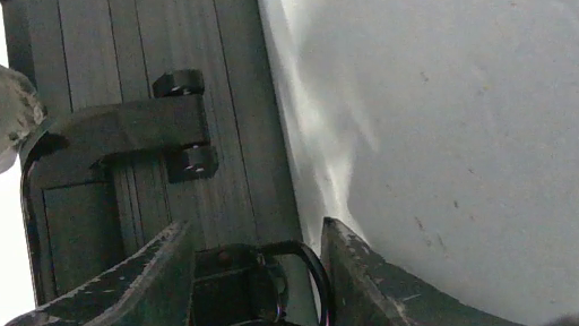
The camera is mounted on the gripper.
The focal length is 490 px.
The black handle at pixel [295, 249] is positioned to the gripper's right.
